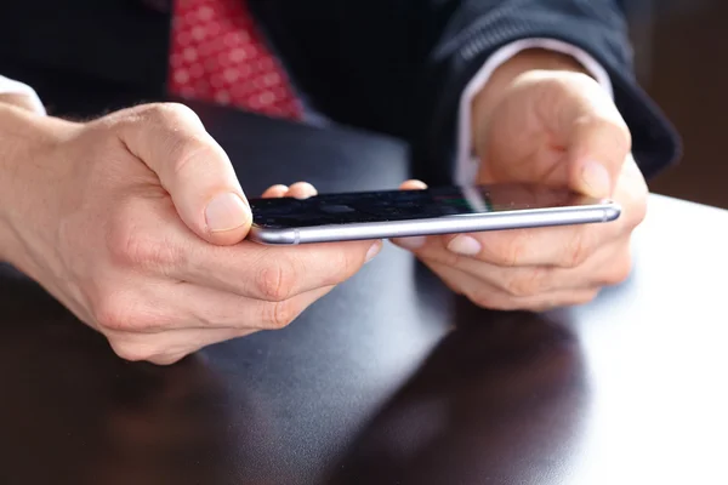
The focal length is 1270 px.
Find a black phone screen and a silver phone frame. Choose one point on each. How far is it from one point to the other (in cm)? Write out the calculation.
Black phone screen: at (405, 204), depth ≈ 54.4 cm
Silver phone frame: at (438, 226), depth ≈ 50.4 cm
Difference across the image ≈ 1.5 cm
Depth difference = 54.4 − 50.4 = 4.0 cm
Total distance = √(difference across the image² + depth difference²) = √(1.5² + 4.0²) = 4.3 cm
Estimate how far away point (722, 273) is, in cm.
63.2
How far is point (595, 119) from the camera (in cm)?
60.1
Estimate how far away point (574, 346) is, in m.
0.570
